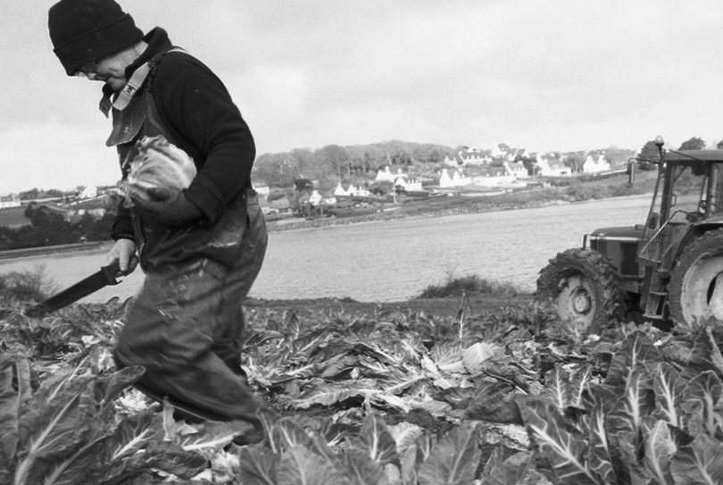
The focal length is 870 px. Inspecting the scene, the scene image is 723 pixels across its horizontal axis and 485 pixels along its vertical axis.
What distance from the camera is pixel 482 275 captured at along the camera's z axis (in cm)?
3041

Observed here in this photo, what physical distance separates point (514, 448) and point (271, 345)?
2.39 metres

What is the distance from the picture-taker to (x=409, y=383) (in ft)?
13.1

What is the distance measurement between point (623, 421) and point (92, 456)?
1.29 m

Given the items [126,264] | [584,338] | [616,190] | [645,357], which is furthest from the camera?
[616,190]

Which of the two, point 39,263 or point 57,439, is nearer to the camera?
point 57,439

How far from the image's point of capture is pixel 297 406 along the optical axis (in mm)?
3761

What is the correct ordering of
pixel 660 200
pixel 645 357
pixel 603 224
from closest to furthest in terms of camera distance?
pixel 645 357 < pixel 660 200 < pixel 603 224

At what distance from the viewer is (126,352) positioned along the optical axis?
9.46 ft

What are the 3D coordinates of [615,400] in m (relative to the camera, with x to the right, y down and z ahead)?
(0.64, 0.40, 2.14)

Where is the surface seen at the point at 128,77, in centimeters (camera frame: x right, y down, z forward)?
(-80, -57, 302)

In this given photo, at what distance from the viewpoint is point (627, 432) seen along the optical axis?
2.00 metres

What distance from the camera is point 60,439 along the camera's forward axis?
81.4 inches

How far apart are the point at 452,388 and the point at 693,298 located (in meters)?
7.03

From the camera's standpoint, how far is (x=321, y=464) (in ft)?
5.28

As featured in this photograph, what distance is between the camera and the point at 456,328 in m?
5.20

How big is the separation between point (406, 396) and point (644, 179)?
52667mm

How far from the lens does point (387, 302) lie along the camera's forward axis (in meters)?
22.7

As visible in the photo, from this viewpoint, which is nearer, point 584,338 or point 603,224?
point 584,338

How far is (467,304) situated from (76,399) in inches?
131

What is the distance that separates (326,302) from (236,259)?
1851 cm

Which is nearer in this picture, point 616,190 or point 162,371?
point 162,371

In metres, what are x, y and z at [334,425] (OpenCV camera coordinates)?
(-0.09, 0.58, 2.76)
